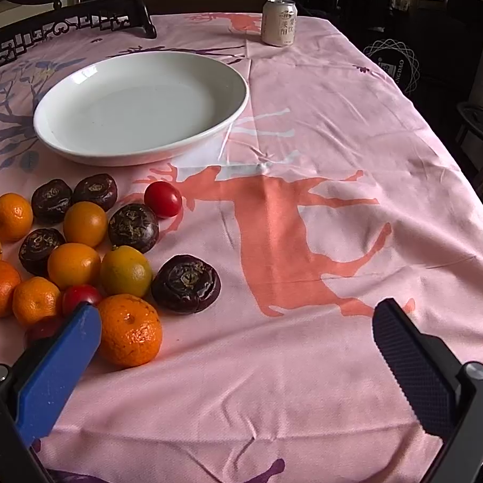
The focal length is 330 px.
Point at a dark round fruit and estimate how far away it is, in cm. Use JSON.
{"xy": [185, 286], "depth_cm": 20.5}
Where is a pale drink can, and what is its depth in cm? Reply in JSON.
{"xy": [279, 10], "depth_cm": 50.9}
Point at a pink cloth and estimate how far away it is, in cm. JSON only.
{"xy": [332, 204], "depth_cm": 27.7}
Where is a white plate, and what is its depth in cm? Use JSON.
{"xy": [135, 108], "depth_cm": 37.2}
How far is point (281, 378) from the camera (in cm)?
17.6
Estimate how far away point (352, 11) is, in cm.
109.0
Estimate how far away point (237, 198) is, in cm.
28.2
